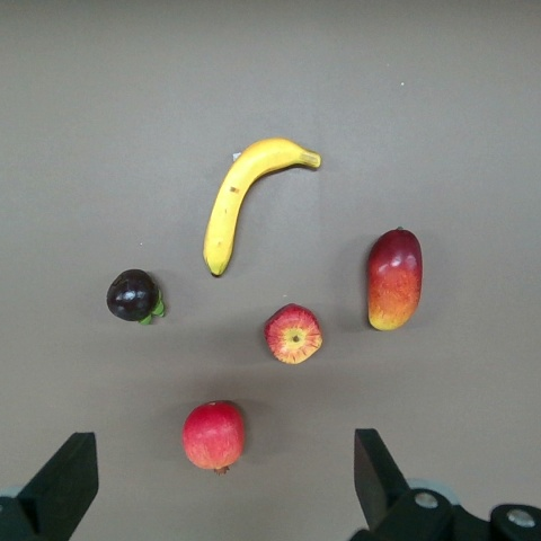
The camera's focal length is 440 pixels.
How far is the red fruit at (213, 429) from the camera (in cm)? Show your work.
Physical span: about 7.9 cm
Edge pixels: (213, 401), (213, 470)
Apparent span = 470 - 401 = 69 px
Distance = focal length * physical span / apparent span = 440 * 7.9 / 69 = 50.4 cm
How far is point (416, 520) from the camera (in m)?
0.10
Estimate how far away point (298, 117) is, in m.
0.53
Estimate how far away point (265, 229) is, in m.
0.55
